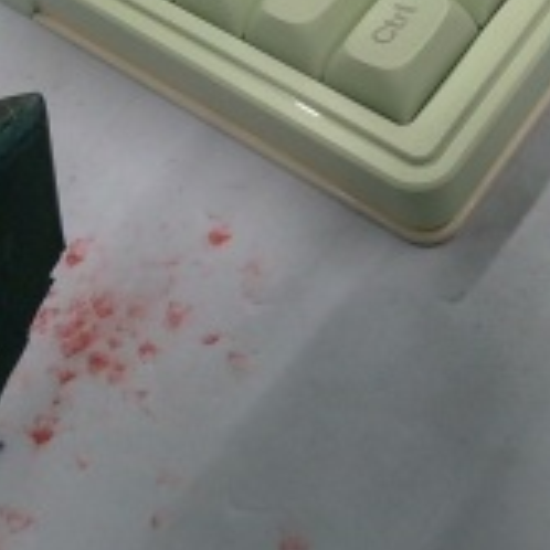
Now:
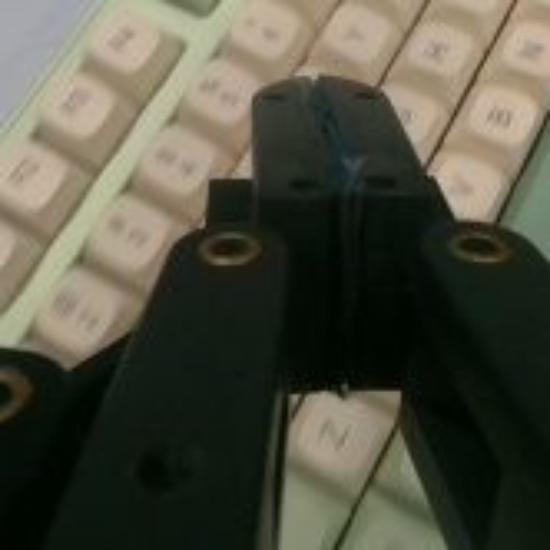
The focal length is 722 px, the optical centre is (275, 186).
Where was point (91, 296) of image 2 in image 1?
out of view
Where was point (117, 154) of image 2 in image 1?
out of view
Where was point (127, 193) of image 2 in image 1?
out of view
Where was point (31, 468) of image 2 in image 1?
on the gripper
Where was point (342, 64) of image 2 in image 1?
out of view
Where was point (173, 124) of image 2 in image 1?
out of view
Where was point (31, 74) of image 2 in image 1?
out of view
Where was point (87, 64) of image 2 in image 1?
out of view
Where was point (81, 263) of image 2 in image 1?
out of view
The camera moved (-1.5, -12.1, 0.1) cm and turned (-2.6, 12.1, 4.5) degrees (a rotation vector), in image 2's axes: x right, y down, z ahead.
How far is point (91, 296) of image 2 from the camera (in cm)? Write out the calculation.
Match in image 1: out of view, so can't triangulate
Depth: about 14.7 cm
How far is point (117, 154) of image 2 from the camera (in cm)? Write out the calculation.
Match in image 1: out of view, so can't triangulate
Depth: about 16.4 cm
